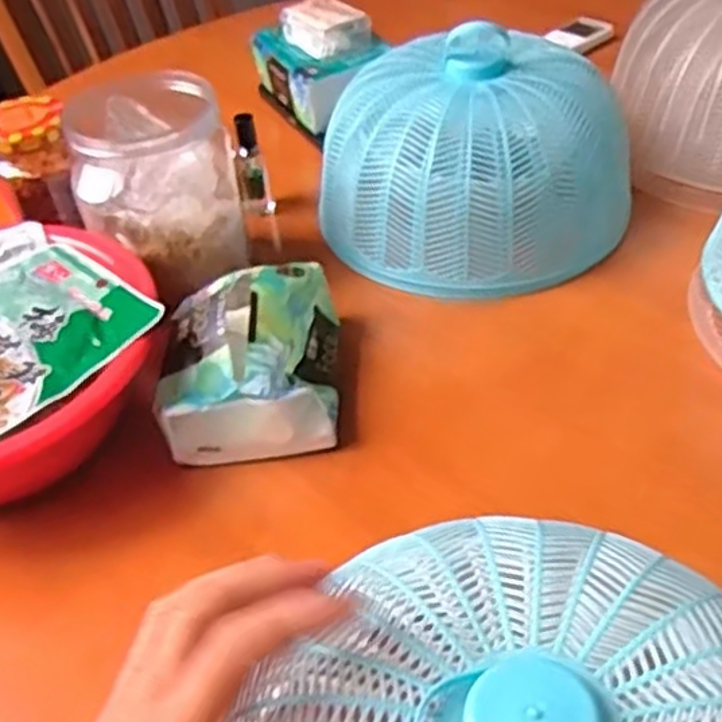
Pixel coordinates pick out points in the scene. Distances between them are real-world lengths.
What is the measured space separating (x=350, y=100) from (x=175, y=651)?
48.5cm

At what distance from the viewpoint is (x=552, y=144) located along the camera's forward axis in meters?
0.601

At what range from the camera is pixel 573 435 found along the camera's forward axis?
0.520 meters

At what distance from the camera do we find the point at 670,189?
685 mm

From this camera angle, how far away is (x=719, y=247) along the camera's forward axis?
553 millimetres

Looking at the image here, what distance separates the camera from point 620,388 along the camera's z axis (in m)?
0.543

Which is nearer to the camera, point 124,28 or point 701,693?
point 701,693

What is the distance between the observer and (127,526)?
0.485 metres

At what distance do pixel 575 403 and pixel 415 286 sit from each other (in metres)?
0.156

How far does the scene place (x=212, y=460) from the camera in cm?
50.4

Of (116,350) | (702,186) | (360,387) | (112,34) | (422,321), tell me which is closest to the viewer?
(116,350)

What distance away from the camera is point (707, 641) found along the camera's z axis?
0.870 ft

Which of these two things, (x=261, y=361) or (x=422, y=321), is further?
(x=422, y=321)

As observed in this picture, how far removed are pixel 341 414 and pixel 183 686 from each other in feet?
0.981

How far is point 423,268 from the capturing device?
2.030ft

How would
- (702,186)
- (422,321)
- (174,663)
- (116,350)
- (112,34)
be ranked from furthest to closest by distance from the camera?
(112,34) → (702,186) → (422,321) → (116,350) → (174,663)

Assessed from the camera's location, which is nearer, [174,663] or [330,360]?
[174,663]

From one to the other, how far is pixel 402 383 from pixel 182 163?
0.661 ft

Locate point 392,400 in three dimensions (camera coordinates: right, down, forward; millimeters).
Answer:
(20, 28, 540)

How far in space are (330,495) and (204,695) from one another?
0.857ft

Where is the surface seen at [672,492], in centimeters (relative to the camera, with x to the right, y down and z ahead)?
(18.2, 7.7, 47.8)

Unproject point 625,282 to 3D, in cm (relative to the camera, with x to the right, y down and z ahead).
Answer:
(19.3, -5.4, 62.4)

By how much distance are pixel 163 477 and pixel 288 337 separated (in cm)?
11.5
